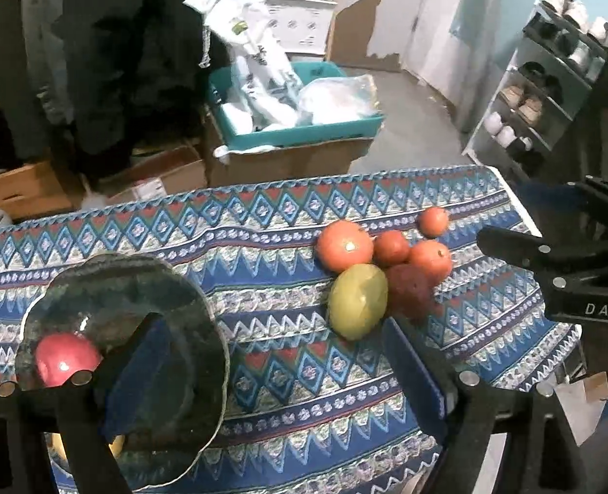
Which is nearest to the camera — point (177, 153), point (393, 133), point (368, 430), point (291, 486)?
point (291, 486)

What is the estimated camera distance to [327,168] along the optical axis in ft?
2.211

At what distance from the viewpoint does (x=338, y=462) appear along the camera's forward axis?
23.4 cm

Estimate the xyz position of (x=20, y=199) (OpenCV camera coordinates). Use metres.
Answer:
(-0.815, -0.129, 0.563)

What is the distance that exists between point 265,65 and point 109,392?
22.66 inches

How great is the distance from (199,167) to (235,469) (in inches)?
26.34

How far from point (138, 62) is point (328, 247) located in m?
0.527

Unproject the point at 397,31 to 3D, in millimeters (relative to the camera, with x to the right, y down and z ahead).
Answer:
(630, -1331, 1450)

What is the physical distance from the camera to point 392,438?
0.840 ft

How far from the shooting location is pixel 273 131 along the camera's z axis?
1.682 ft

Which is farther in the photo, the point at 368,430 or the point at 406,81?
the point at 406,81

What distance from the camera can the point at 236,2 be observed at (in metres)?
0.412

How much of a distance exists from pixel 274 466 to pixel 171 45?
67.1 centimetres

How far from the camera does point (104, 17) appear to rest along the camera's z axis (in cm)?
28.2

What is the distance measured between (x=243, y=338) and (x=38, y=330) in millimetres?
234

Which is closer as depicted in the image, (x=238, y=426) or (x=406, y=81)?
(x=238, y=426)

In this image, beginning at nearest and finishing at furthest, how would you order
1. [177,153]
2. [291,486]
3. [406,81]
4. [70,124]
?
1. [291,486]
2. [70,124]
3. [177,153]
4. [406,81]

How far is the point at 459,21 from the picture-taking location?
3.887ft

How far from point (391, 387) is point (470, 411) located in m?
0.271

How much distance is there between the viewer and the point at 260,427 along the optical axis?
0.231 m

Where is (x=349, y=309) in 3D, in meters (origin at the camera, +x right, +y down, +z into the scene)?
(0.046, 0.062, 0.288)

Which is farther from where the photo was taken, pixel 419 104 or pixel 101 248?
pixel 419 104

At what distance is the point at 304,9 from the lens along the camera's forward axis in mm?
580
